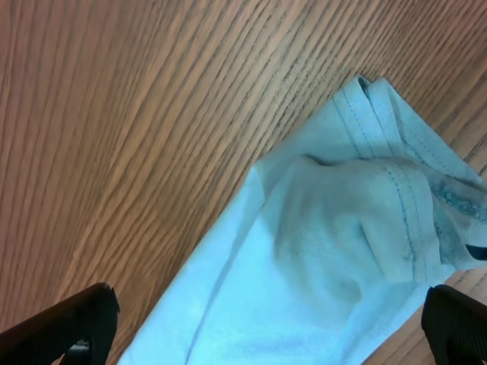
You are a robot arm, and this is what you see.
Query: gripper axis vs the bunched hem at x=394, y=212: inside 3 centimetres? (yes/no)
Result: no
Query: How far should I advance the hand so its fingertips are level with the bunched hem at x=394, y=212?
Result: around 6.6 centimetres
